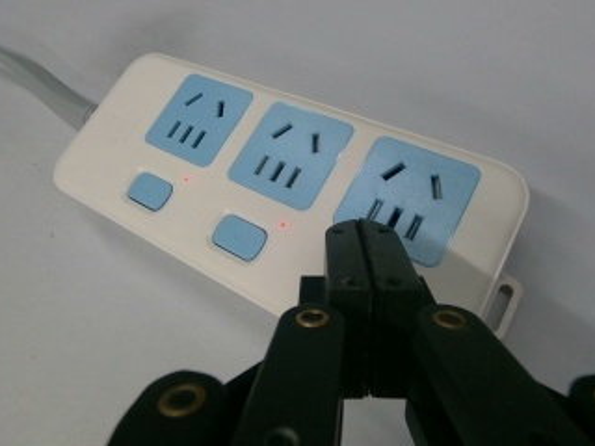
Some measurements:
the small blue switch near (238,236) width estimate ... 0.011 meters
